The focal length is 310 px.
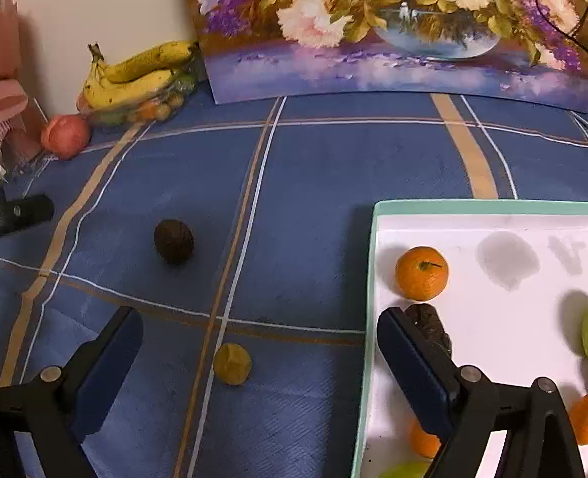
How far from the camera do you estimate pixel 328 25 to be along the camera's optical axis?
0.972 feet

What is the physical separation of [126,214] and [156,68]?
233mm

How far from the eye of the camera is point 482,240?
0.206 metres

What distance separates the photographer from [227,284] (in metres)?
0.223

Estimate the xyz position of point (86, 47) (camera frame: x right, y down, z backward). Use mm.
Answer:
(-366, -346, -379)

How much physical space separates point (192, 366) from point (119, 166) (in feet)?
0.913

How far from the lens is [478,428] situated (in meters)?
0.052

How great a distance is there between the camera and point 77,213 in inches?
11.76

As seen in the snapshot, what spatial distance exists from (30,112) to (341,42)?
0.534 meters

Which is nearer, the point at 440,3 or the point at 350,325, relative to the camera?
the point at 350,325

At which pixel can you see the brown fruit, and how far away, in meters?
[174,240], 0.226 meters

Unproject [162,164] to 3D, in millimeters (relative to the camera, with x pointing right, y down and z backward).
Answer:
(-149, -85, -321)

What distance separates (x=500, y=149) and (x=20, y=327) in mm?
524

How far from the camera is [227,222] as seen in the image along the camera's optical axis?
0.842 ft

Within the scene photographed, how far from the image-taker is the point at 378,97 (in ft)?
1.103

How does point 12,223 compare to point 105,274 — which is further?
point 105,274

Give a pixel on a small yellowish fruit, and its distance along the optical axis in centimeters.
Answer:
(231, 364), 16.9 centimeters

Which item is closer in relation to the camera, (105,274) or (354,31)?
(105,274)

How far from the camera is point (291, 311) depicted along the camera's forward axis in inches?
8.06
